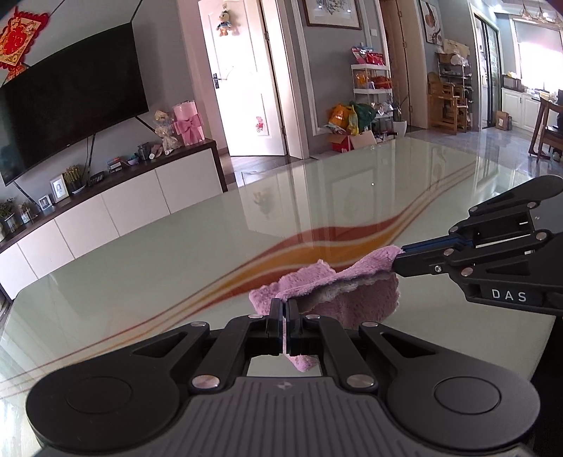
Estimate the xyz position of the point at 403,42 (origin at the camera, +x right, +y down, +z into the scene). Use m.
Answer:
(1.467, -2.498, 2.290)

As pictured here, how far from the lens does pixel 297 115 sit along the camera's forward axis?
80.34 inches

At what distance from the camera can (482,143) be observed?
2.355m

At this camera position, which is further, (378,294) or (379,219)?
(379,219)

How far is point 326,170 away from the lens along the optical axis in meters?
0.639

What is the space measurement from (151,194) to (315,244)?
1373 mm

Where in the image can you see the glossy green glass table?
[175,253]

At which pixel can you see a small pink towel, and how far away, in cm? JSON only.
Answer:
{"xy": [352, 299], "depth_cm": 17.2}

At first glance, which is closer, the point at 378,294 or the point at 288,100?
the point at 378,294

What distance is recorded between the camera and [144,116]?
1.443 meters

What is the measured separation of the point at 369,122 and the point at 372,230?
6.844 feet

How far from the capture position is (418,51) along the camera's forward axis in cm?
227.7

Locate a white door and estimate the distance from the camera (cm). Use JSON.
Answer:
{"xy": [243, 81], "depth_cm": 216.4}

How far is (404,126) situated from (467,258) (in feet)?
9.077

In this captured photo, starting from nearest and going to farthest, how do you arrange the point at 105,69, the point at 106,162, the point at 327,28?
the point at 105,69 < the point at 106,162 < the point at 327,28

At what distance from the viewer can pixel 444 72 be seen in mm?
2450

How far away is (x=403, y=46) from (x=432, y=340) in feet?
11.692

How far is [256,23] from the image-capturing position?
169.4 cm

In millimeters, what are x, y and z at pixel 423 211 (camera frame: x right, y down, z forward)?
(248, -59, 423)

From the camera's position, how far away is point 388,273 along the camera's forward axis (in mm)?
176
